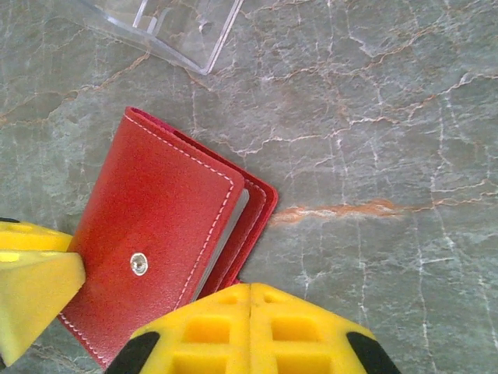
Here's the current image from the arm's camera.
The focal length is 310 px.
**Question:** If a tool sits on the left side of the silver snap in the camera's view and pushes it sideways, will the silver snap move away from the gripper?
1. no
2. yes
**Answer:** 1. no

**Question:** For someone standing in front of the camera and facing it, is the silver snap to their left or right?
1. right
2. left
**Answer:** 1. right

**Question:** Gust hitting the card holder at (x=165, y=196) on its outward-facing side: would it move left or right in the photo?
1. right
2. left
**Answer:** 1. right

